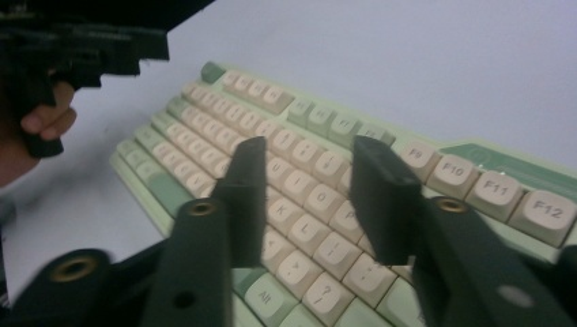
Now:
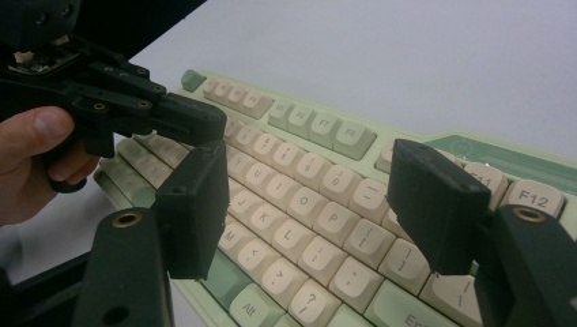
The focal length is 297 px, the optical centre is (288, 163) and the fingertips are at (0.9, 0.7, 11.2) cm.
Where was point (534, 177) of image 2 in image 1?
[549, 189]
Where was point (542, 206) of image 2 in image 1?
[556, 217]
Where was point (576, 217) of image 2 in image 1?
out of view
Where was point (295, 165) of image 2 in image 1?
[314, 162]
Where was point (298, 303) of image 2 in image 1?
[313, 294]
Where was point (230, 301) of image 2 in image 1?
[246, 289]
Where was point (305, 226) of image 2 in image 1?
[321, 222]
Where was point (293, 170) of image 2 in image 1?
[311, 167]
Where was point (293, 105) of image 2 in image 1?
[314, 104]
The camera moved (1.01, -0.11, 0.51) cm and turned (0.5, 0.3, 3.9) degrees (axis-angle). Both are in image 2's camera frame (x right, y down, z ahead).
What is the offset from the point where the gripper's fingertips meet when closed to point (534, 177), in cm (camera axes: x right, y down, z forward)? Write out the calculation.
Match in image 1: (549, 189)
Lens distortion: small
With the camera's turn undone = (549, 189) rotated by (-0.5, -0.3, -3.9) degrees = (548, 174)
Disparity in x = 548 − 534 = 14 px
Pixels from centre = 548 − 288 = 260 px
Depth = (focal length × move right − pixels from centre × move ahead) ÷ disparity = (297 × 1.01 − 260 × 0.51) ÷ 14 = (299.97 − 132.6) ÷ 14 = 167.37 ÷ 14 = 12.0 cm
Right of the camera = (x − centre x) × depth ÷ focal length = (534 − 288) × 12.0 ÷ 297 = 9.9 cm
Down from the camera = (y − centre y) × depth ÷ focal length = (177 − 163) × 12.0 ÷ 297 = 0.6 cm
From the fingertips = (right, down, depth) − fingertips = (9.9, 0.6, 12.0) − (0.9, 0.7, 11.2) = (9.0, -0.1, 0.8) cm
Between the fingers? no
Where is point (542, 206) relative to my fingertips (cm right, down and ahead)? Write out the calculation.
Match in image 1: (556, 217)
Lens distortion: small
With the camera's turn undone = (556, 217) rotated by (-0.5, -0.3, -3.9) degrees = (557, 201)
Disparity in x = 557 − 542 = 15 px
Pixels from centre = 557 − 288 = 269 px
Depth = (focal length × move right − pixels from centre × move ahead) ÷ disparity = (297 × 1.01 − 269 × 0.51) ÷ 15 = (299.97 − 137.19) ÷ 15 = 162.78 ÷ 15 = 10.9 cm
Right of the camera = (x − centre x) × depth ÷ focal length = (542 − 288) × 10.9 ÷ 297 = 9.3 cm
Down from the camera = (y − centre y) × depth ÷ focal length = (206 − 163) × 10.9 ÷ 297 = 1.6 cm
From the fingertips = (right, down, depth) − fingertips = (9.3, 1.6, 10.9) − (0.9, 0.7, 11.2) = (8.4, 0.9, -0.3) cm
Between the fingers? no
